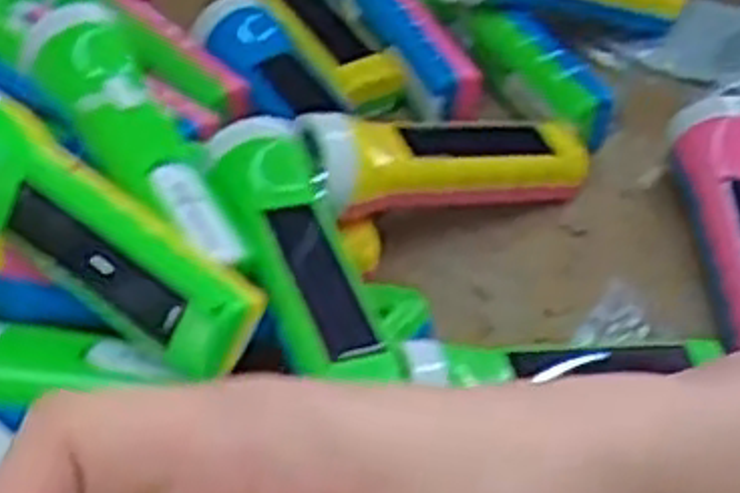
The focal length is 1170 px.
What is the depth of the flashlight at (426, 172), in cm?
61.3
